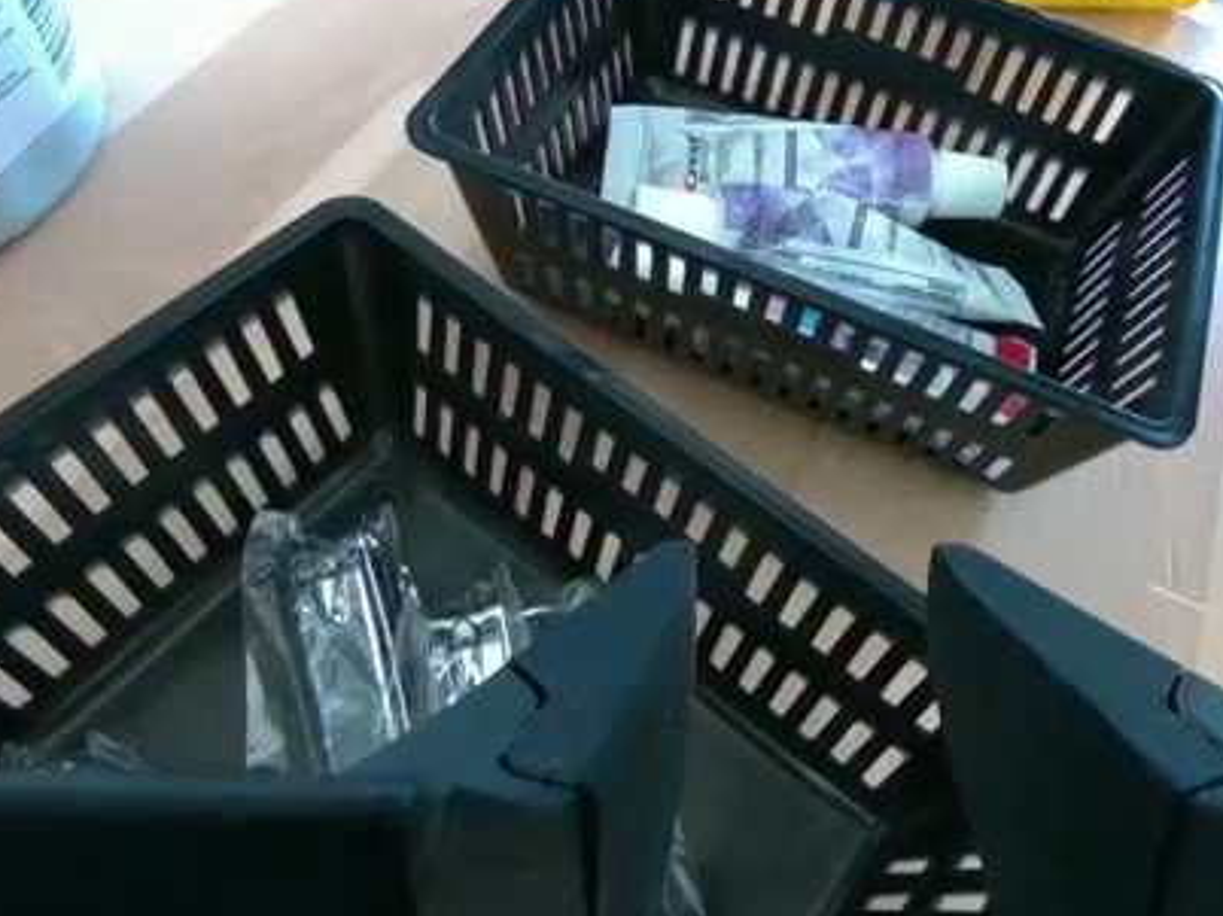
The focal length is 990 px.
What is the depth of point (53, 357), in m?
0.20
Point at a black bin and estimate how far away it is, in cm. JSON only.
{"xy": [698, 7], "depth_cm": 25.8}
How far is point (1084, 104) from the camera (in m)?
0.24
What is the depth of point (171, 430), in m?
0.16
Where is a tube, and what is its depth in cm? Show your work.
Location: (686, 150)
Edges: (607, 154), (1008, 180)
Size in the image = √((1008 - 607)² + (180 - 154)²) = 402 px
Actual size ≈ 10.3 cm
Distance = focal length · actual size / size in the image = 990 · 10.3 / 402 = 25.4 cm
